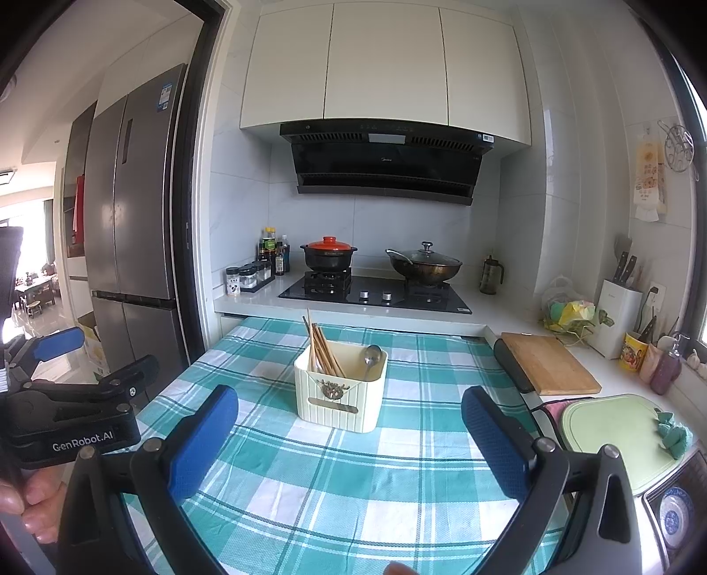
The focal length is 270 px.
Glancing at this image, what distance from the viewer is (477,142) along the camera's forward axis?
0.86 meters

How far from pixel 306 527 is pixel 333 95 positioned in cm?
129.8

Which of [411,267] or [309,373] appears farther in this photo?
[411,267]

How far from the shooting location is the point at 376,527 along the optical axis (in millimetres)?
290

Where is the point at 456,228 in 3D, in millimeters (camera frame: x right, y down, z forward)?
(571, -412, 1322)

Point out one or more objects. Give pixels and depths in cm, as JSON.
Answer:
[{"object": "cream caddy", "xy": [338, 398], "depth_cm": 46.6}, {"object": "spoon", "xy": [371, 358], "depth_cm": 55.2}, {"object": "counter", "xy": [345, 478], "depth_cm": 37.9}]

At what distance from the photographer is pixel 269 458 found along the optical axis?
407 mm

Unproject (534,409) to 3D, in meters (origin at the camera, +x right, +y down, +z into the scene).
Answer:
(0.398, 0.221, 0.450)

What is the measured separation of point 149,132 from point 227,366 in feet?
3.41

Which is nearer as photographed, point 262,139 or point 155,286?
point 155,286

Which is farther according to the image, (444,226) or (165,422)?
(444,226)

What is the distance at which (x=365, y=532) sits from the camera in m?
0.28

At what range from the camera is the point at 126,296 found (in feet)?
3.31

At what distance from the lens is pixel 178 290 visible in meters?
0.93

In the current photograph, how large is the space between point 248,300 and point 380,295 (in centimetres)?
54.0

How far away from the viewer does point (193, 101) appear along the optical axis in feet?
2.19

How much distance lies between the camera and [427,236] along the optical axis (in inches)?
53.67

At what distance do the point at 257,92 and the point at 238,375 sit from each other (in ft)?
3.79
